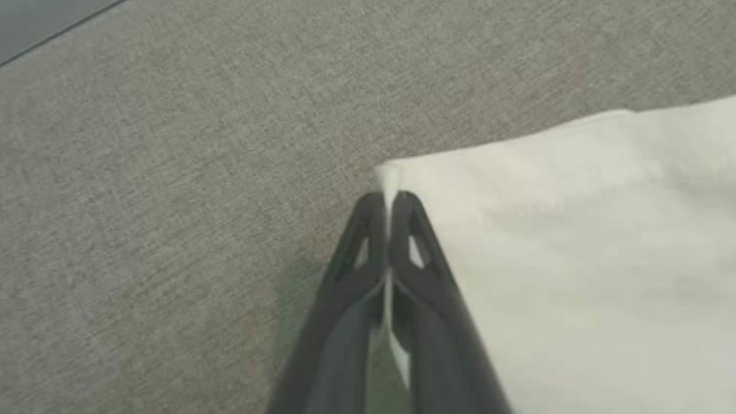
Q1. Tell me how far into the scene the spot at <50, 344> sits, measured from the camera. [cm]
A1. 13.1 centimetres.

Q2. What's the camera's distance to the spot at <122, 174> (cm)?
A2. 14.7 centimetres.

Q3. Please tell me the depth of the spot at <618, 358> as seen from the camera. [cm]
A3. 12.0 centimetres.

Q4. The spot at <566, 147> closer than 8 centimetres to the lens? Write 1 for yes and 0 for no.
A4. 0

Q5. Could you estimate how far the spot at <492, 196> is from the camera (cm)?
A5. 13.5 centimetres.

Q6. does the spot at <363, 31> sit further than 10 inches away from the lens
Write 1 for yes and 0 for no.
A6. 0

